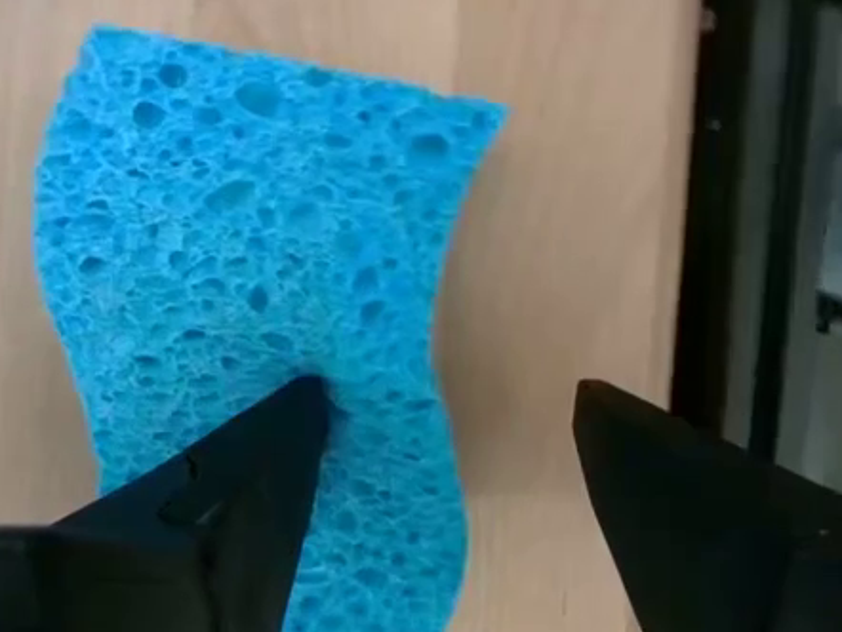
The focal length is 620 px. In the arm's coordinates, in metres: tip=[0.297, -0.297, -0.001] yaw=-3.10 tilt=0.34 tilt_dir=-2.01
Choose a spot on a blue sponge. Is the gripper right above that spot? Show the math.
Blue sponge: at (254, 176)
Going straight down, the gripper lands at: (428, 407)
Offset right in the picture ≈ -0.029 m
Offset up in the picture ≈ 0.038 m
Picture right, in the arm's axes = (cos(yaw), sin(yaw)) = (cos(-3.10), sin(-3.10)) = (-0.999, -0.042)
Picture up, in the arm's axes = (-sin(yaw), cos(yaw)) = (0.042, -0.999)
Move = offset right × picture right + offset up × picture up = -0.029 × (-0.999, -0.042) + 0.038 × (0.042, -0.999) = (0.031, -0.037) m
New position = tip + move = (0.297, -0.297) + (0.031, -0.037) = (0.328, -0.334) m
Length of the move = √(0.031² + (-0.037)²) = 0.048 m
Lined up (within 0.02 m)? 0.048 ≥ 0.02, so no
